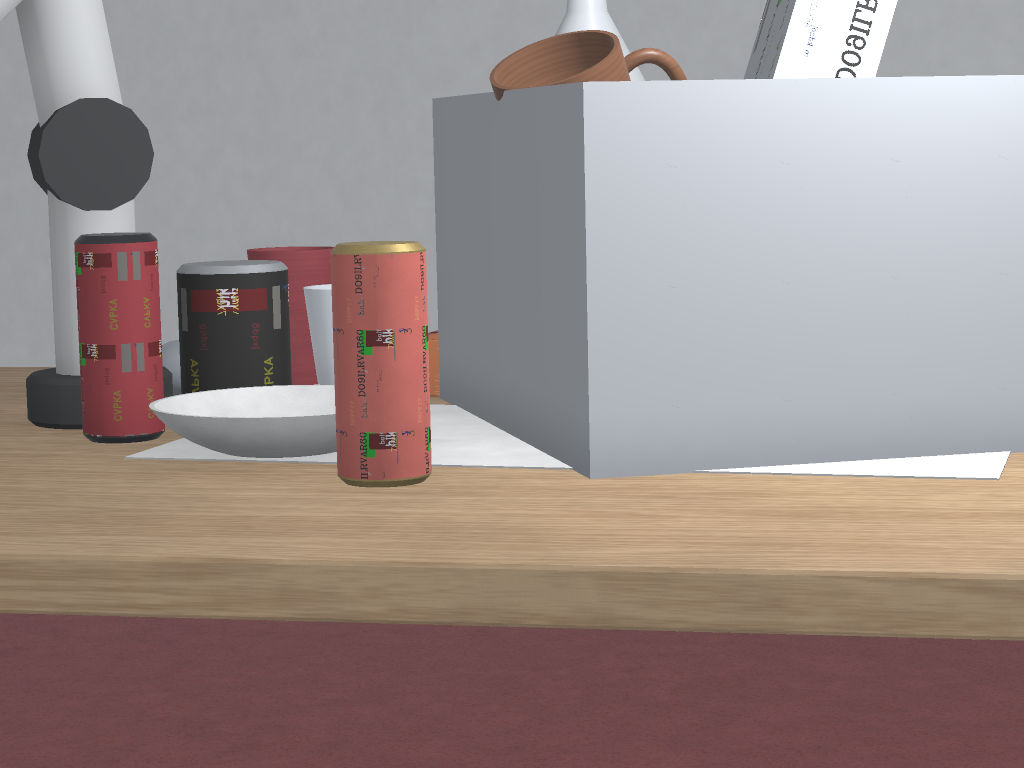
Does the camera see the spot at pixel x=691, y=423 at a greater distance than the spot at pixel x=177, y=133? No.
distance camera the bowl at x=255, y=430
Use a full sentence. The camera sees the bowl at x=255, y=430 at a depth of 125 centimeters.
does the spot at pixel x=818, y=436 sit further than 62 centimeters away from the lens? Yes.
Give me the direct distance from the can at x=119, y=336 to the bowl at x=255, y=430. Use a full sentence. The distance from the can at x=119, y=336 to the bowl at x=255, y=430 is 16 centimeters.
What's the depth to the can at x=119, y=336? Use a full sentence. By my estimate, the can at x=119, y=336 is 136 centimeters from the camera.
